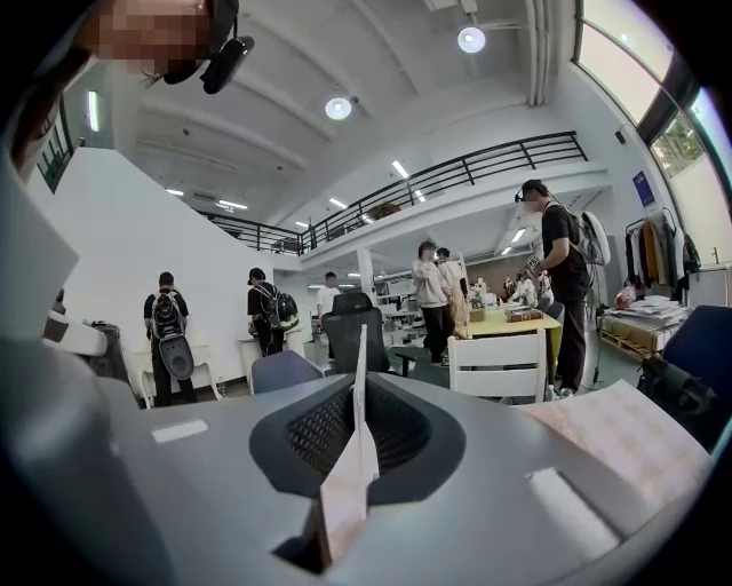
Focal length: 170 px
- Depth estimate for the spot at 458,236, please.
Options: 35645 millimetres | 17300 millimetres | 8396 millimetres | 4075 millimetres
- 4075 millimetres
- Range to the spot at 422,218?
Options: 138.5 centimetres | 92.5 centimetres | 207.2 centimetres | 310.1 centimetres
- 310.1 centimetres
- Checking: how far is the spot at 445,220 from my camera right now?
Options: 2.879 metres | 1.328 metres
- 2.879 metres
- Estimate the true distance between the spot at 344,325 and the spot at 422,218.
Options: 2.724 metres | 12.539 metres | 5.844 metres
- 2.724 metres
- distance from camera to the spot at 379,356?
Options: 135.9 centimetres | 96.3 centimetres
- 135.9 centimetres
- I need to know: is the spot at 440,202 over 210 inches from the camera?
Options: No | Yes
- No
